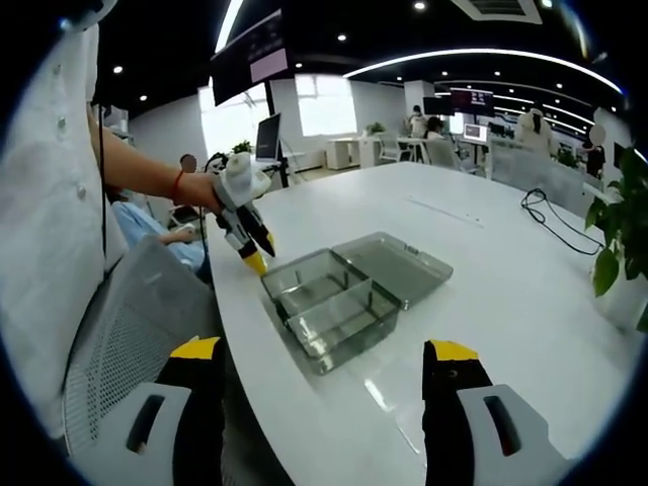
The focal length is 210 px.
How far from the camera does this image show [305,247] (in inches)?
17.49

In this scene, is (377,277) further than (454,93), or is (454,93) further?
(454,93)

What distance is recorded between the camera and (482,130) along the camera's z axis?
1.827 m

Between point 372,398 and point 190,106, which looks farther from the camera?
point 190,106

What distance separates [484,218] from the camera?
46.2 centimetres

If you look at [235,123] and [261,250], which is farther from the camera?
[235,123]

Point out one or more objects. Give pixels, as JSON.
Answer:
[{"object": "mesh chair", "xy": [123, 335]}]

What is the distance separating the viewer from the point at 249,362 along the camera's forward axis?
0.221m

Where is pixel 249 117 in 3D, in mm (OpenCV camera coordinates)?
(-1727, -2979, 4048)

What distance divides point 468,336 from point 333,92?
606.1 centimetres

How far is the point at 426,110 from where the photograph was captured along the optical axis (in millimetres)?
2957

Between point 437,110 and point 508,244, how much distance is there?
146.50 inches

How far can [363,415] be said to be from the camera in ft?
0.511

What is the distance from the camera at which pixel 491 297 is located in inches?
9.71

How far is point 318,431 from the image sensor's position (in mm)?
145

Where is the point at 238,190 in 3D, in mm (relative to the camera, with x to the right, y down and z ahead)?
(-128, -84, 292)

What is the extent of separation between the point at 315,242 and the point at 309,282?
0.135 meters

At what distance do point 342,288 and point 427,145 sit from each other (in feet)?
7.024
